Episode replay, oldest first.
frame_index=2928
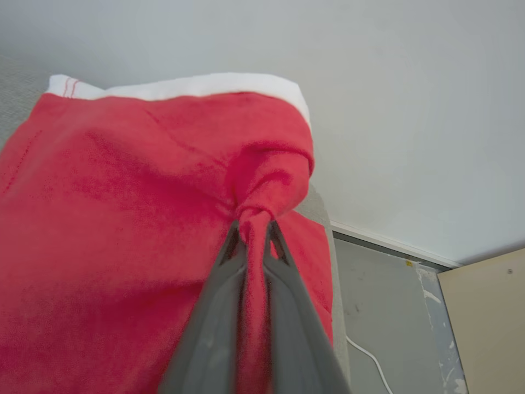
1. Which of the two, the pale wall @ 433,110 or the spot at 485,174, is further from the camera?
the spot at 485,174
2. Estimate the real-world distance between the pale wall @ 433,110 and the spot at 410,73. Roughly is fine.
roughly 7cm
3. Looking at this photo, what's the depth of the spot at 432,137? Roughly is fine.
roughly 43cm
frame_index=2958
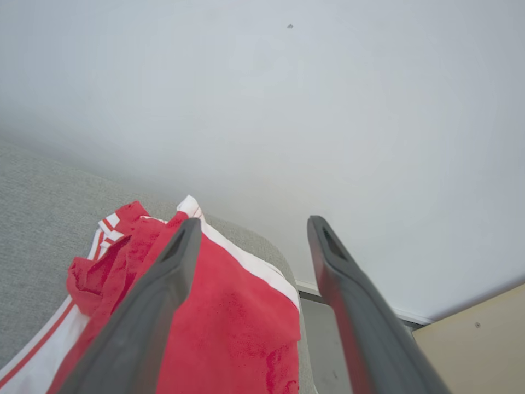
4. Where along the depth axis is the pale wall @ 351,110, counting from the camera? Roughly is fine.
roughly 39cm
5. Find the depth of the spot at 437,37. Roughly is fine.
roughly 33cm
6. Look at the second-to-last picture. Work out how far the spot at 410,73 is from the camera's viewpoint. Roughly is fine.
roughly 36cm
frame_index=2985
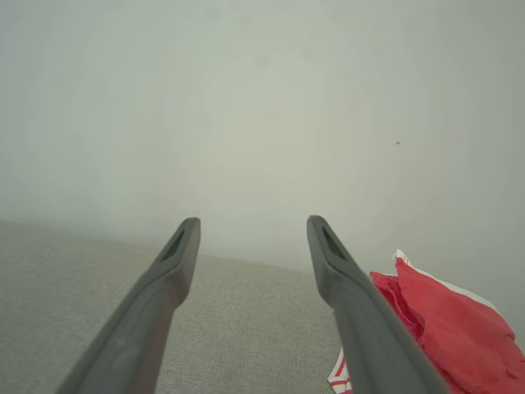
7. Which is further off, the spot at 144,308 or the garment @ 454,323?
the garment @ 454,323
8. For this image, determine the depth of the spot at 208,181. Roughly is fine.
roughly 58cm
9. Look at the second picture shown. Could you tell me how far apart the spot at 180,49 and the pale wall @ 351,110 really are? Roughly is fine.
roughly 24cm
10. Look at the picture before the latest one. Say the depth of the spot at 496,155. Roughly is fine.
roughly 42cm
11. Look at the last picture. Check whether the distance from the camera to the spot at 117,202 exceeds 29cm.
yes
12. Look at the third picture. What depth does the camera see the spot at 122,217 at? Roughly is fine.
roughly 63cm
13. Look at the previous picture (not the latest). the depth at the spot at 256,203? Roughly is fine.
roughly 49cm
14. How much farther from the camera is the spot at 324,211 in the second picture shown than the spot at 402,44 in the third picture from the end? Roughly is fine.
17cm
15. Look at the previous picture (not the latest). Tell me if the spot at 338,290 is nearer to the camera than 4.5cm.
no
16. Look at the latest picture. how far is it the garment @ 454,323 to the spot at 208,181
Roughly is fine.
roughly 47cm
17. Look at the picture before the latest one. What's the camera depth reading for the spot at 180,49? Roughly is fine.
roughly 34cm
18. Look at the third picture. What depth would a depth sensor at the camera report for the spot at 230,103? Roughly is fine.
roughly 53cm
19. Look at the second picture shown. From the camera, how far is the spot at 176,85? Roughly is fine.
roughly 36cm
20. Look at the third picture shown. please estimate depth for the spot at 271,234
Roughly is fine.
roughly 59cm
